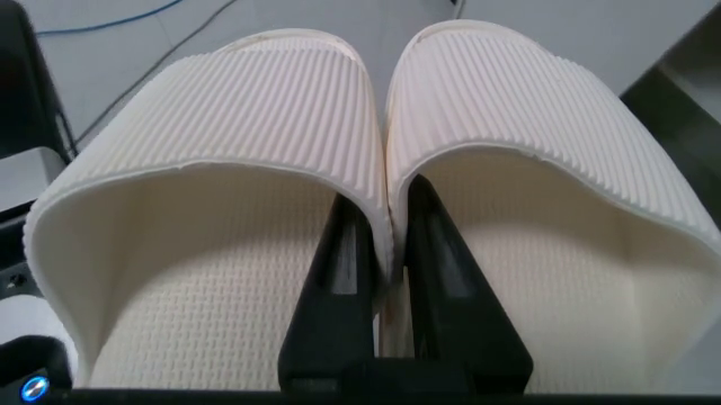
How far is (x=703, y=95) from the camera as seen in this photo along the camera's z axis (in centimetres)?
40.6

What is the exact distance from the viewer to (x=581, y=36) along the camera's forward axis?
0.426 meters

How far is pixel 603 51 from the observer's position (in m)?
0.412

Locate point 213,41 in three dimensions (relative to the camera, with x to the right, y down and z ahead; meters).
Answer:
(-0.367, -0.406, 0.920)

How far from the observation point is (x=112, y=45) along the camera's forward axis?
908mm

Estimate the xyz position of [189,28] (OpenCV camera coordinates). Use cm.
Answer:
(-43.1, -44.2, 92.9)

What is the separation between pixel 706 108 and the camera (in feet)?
1.307

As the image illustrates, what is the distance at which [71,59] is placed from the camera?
34.92 inches

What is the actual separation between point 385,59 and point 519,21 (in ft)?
1.460

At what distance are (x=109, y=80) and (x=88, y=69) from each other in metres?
0.068

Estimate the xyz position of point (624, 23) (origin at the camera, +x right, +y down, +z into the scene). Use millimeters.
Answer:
(279, -188, 380)

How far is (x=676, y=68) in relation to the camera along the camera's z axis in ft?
1.403

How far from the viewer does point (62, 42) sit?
90.8cm

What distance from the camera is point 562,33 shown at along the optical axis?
17.50 inches
